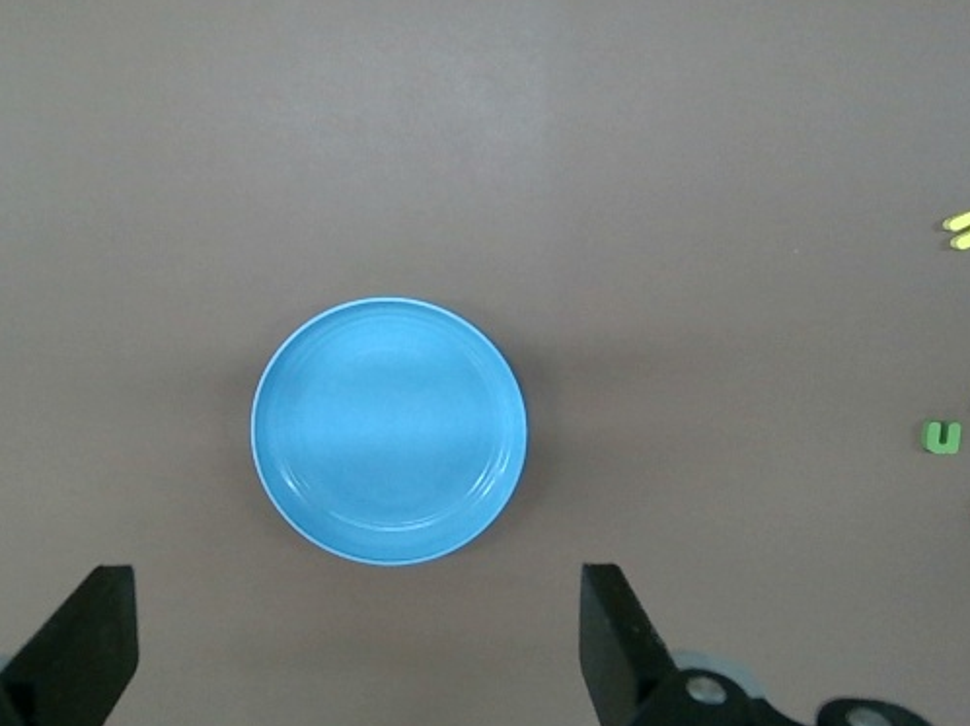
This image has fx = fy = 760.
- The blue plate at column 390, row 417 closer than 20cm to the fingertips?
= no
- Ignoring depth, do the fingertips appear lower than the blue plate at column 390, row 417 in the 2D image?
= yes
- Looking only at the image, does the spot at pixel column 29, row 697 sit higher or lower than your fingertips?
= lower
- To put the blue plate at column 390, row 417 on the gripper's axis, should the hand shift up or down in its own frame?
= down
